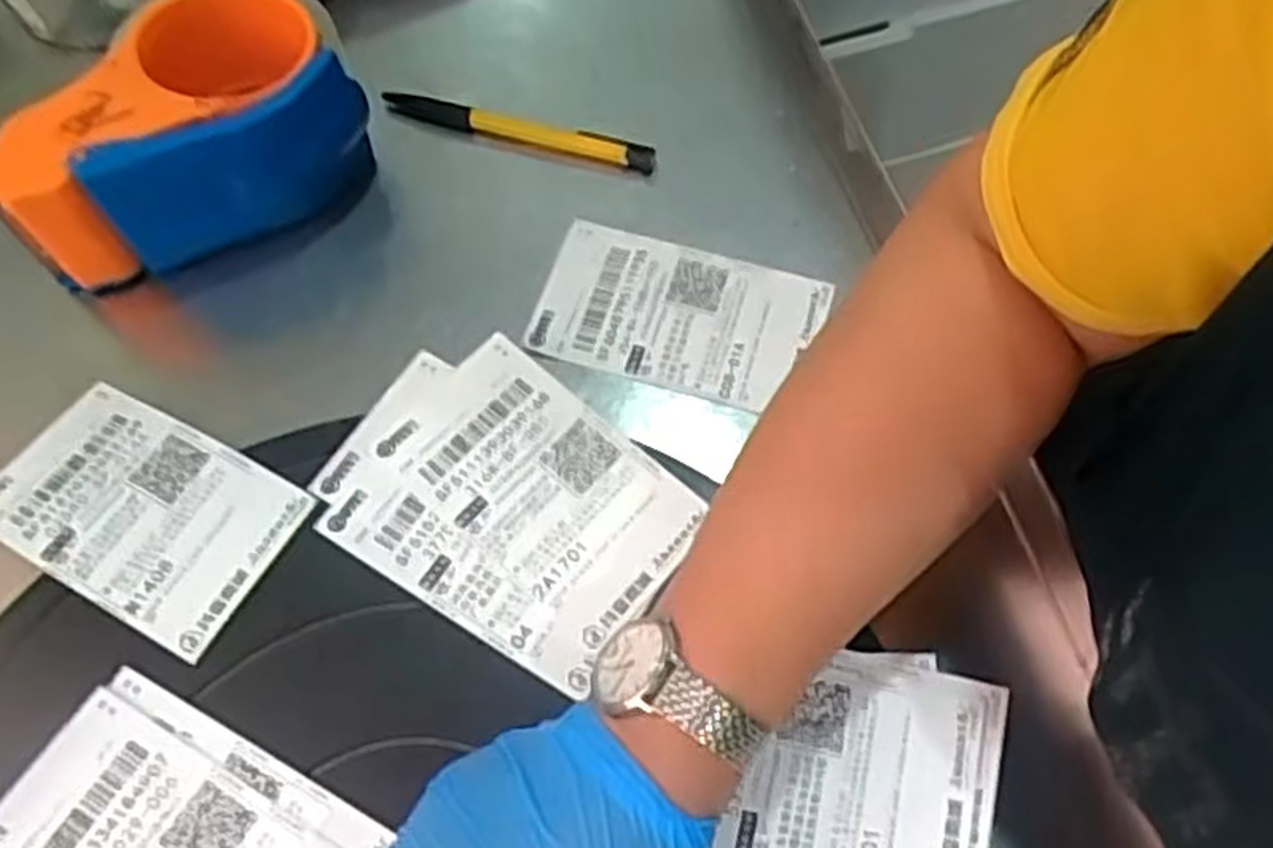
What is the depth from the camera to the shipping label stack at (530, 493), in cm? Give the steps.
Opposite edges: (371, 408), (646, 607)
Actual size parallel to the image plane ~ 13.8 cm
Size in the image = sqrt((646 - 371)**2 + (607 - 408)**2) = 339 px
Focal length ~ 1020 px
Distance = focal length * actual size / size in the image = 1020 * 13.8 / 339 = 41.5 cm
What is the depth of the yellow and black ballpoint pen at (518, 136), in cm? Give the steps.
Opposite edges: (381, 98), (656, 162)
Actual size parallel to the image plane ~ 14.1 cm
Size in the image = sqrt((656 - 381)**2 + (162 - 98)**2) = 282 px
Distance = focal length * actual size / size in the image = 1020 * 14.1 / 282 = 51.0 cm
